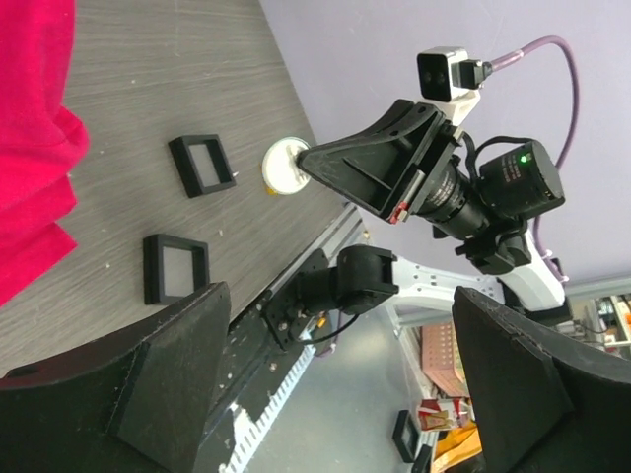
How far does the TCP still need to travel forward to reach the level of the red garment seen at (8, 140)? (Unit: centimeters)

13.3 cm

What left-right shift would put the TCP in line with the red garment seen at (8, 140)? (Unit: centimeters)

20.6 cm left

